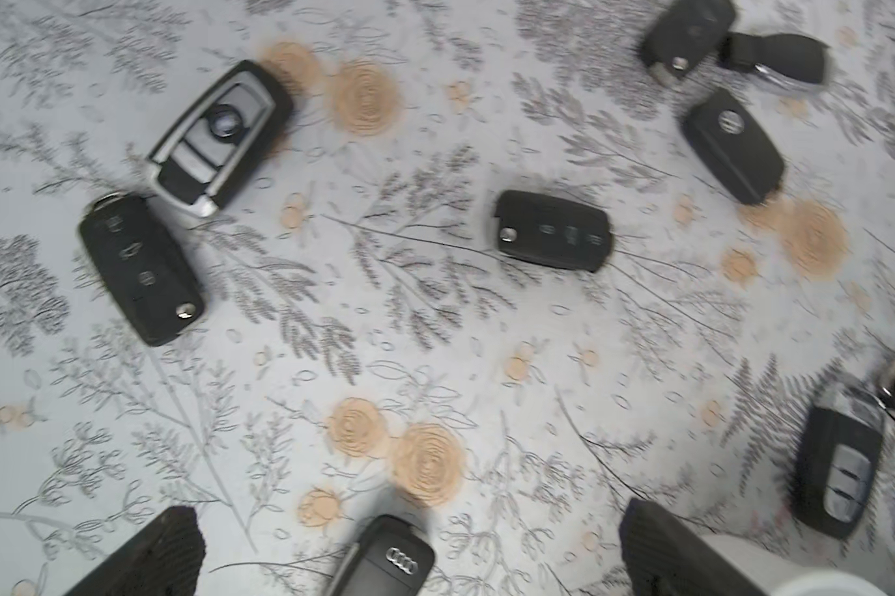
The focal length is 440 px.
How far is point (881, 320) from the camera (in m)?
0.270
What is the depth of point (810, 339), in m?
0.261
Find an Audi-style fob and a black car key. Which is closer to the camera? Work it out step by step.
Audi-style fob: pixel (389, 561), depth: about 19.6 cm
Black car key: pixel (550, 231), depth: about 22.6 cm
Comparison: 19.6 < 22.6
Answer: Audi-style fob
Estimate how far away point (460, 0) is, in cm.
24.8
